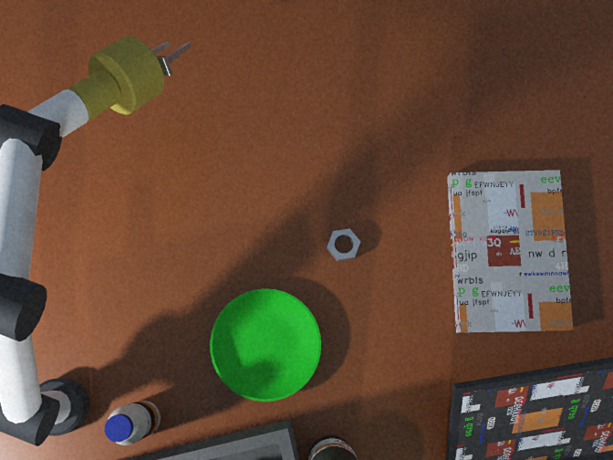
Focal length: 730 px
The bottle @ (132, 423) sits 32.5 inches from the camera.
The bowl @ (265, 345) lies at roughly 37.5 inches from the camera.
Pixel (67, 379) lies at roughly 36.5 inches from the camera.
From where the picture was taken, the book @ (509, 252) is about 37.5 inches away.
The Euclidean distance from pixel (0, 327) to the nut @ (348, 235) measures 18.4 inches.
